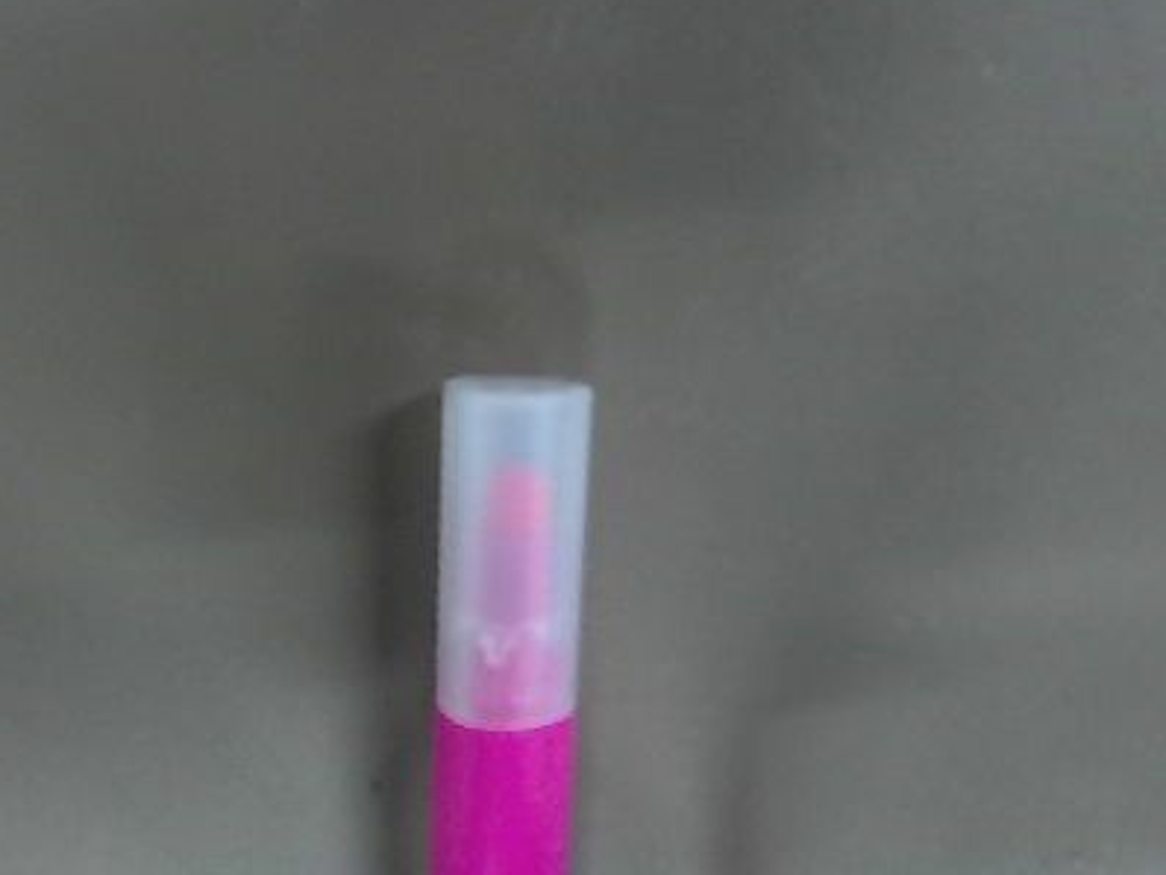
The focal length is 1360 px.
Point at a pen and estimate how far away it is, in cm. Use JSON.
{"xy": [515, 433], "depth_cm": 14.7}
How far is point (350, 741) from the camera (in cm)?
16.8
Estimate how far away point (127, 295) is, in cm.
15.7
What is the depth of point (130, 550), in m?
0.163
